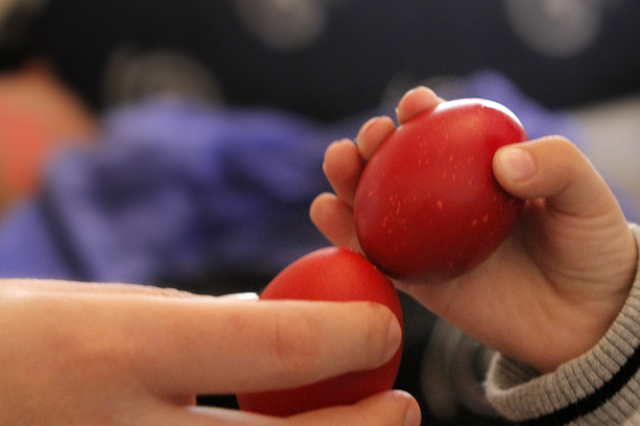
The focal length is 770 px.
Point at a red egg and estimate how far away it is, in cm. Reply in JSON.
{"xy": [436, 191], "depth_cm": 21.0}
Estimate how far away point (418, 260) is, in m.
0.21
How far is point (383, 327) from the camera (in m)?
0.18
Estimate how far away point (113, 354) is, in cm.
16.0
